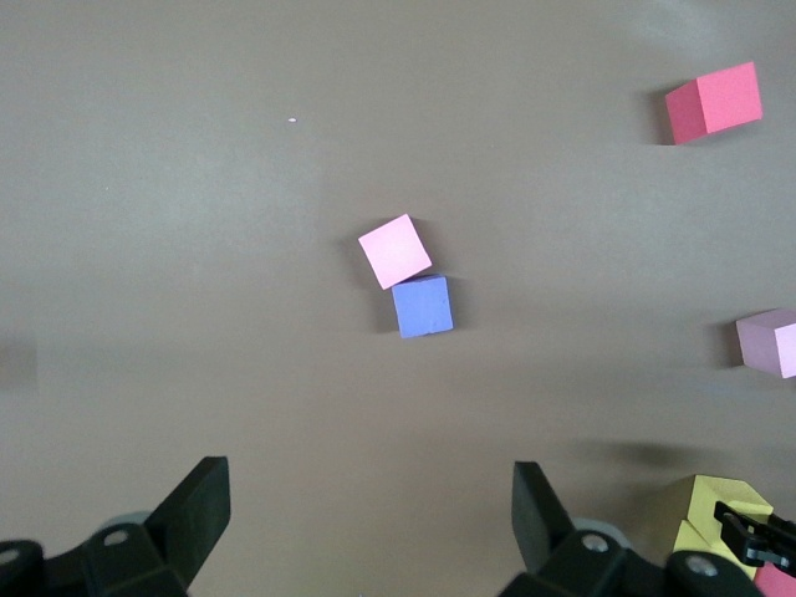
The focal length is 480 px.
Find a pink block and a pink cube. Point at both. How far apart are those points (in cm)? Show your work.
Pink block: pixel (396, 254), depth ≈ 52.1 cm
Pink cube: pixel (717, 102), depth ≈ 50.5 cm
Gap across the image ≈ 37.5 cm
Depth gap = 52.1 − 50.5 = 1.6 cm
Total distance = √(gap across the image² + depth gap²) = √(37.5² + 1.6²) = 37.5 cm
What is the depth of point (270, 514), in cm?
62.2
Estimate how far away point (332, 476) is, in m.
0.616
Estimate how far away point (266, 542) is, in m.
0.627
